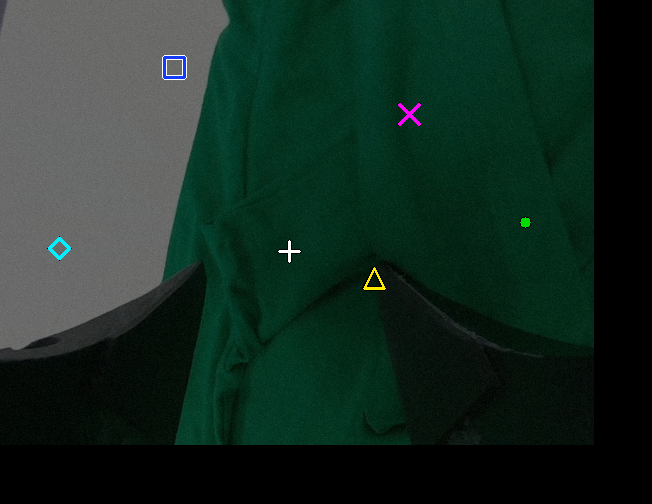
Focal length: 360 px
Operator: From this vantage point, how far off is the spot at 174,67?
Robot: Roughly 23.6cm
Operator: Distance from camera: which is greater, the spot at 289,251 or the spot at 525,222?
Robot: The spot at 289,251
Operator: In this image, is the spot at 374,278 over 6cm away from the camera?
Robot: Yep
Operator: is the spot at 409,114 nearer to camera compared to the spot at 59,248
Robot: Yep
